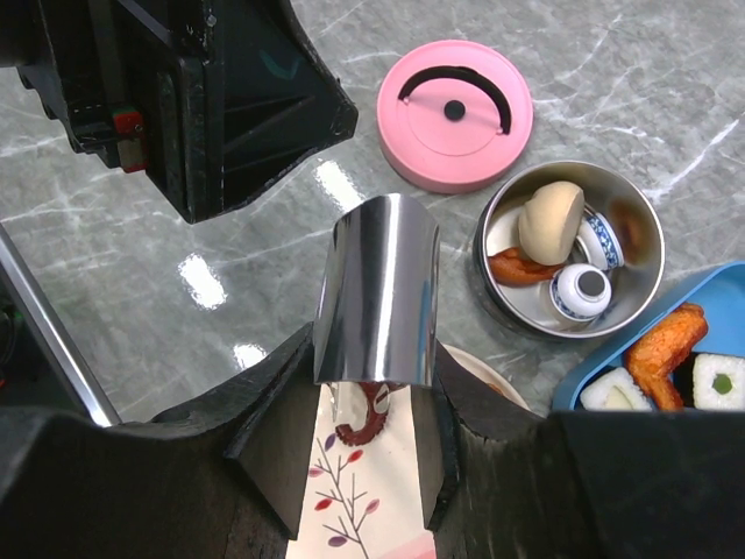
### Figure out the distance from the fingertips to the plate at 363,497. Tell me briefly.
Straight-line range from the fingertips to the plate at 363,497: 22.1 centimeters.

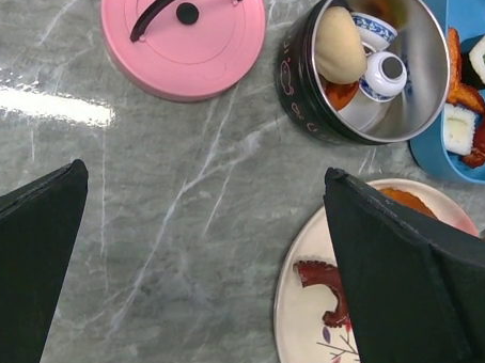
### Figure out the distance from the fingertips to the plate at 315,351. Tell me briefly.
Straight-line range from the fingertips to the plate at 315,351: 24.4 centimeters.

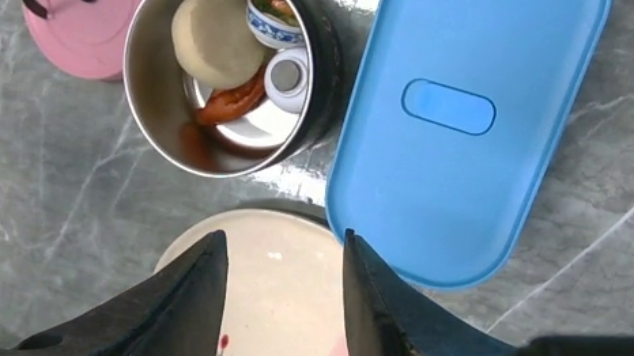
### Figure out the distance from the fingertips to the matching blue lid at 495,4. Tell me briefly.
Straight-line range from the fingertips to the matching blue lid at 495,4: 17.3 centimeters.

